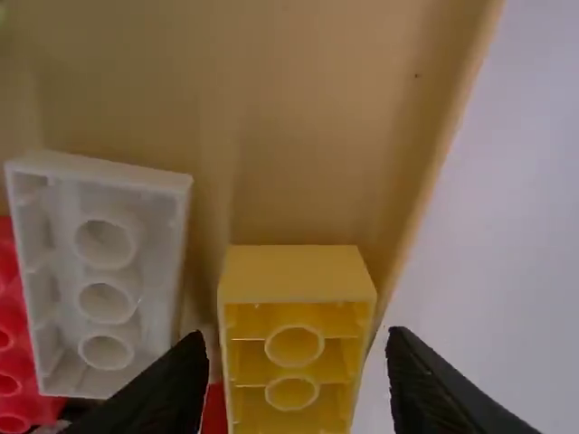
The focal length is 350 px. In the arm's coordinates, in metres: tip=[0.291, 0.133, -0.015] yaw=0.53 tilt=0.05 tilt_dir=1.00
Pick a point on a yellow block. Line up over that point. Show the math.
Yellow block: at (298, 273)
Spot straight below the gripper: (299, 348)
Offset right in the picture ~ 0.000 m
Offset up in the picture ~ 0.029 m
Picture right, in the arm's axes = (cos(yaw), sin(yaw)) = (cos(0.53), sin(0.53)) = (0.863, 0.506)
Picture up, in the arm's axes = (-sin(yaw), cos(yaw)) = (-0.506, 0.863)
Move = offset right * picture right + offset up * picture up = 0.000 * (0.863, 0.506) + 0.029 * (-0.506, 0.863) = (-0.015, 0.025) m
New position = tip + move = (0.291, 0.133) + (-0.015, 0.025) = (0.276, 0.158) m
Length of the move = sqrt((-0.015)**2 + 0.025**2) = 0.029 m
Lined up to begin with (within 0.02 m)? 0.029 >= 0.02, so no
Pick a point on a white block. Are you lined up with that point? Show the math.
White block: at (106, 271)
Spot straight below the gripper: (299, 348)
Offset right in the picture ~ -0.044 m
Offset up in the picture ~ 0.027 m
Picture right, in the arm's axes = (cos(yaw), sin(yaw)) = (cos(0.53), sin(0.53)) = (0.863, 0.506)
Picture up, in the arm's axes = (-sin(yaw), cos(yaw)) = (-0.506, 0.863)
Move = offset right * picture right + offset up * picture up = -0.044 * (0.863, 0.506) + 0.027 * (-0.506, 0.863) = (-0.052, 0.001) m
New position = tip + move = (0.291, 0.133) + (-0.052, 0.001) = (0.239, 0.134) m
Length of the move = sqrt((-0.052)**2 + 0.001**2) = 0.052 m
Lined up (within 0.02 m)? 0.052 >= 0.02, so no
